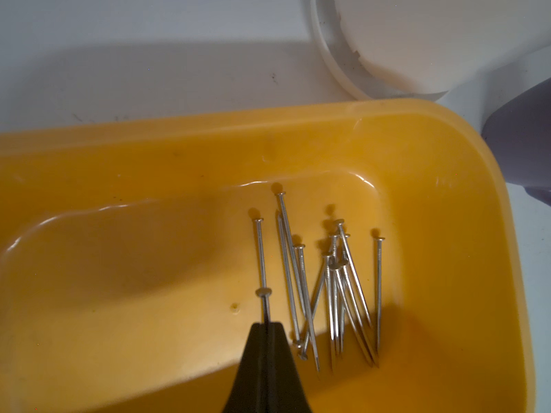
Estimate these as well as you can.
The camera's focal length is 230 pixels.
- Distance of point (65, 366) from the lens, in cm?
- approx. 11.4 centimetres
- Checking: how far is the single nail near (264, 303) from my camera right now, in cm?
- approx. 13.7 centimetres
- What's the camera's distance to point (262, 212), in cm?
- approx. 13.8 centimetres
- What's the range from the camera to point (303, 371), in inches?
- approx. 5.7 inches
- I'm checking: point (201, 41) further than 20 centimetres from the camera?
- no
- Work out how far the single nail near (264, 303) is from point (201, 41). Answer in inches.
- approx. 5.8 inches
